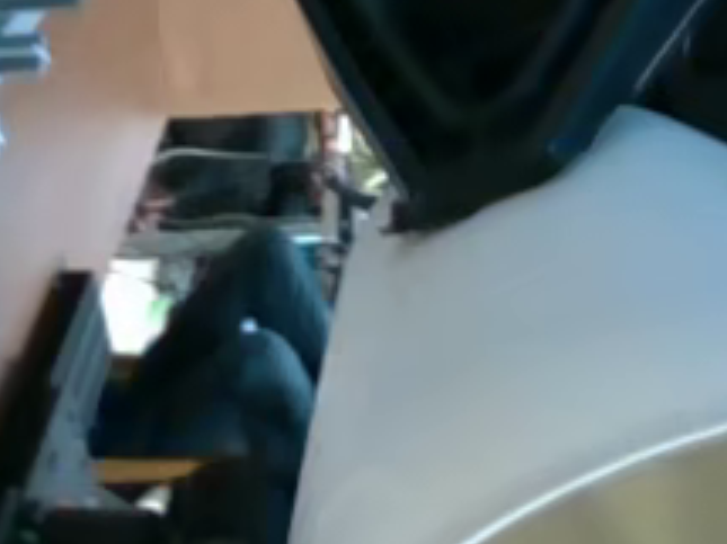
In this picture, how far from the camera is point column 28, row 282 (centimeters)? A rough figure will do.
60
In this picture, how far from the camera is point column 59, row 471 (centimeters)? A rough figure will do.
57
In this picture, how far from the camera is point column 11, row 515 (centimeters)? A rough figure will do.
50
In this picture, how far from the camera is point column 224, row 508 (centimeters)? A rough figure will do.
46
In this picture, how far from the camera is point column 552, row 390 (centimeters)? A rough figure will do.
7
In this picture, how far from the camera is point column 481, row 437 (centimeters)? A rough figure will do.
7
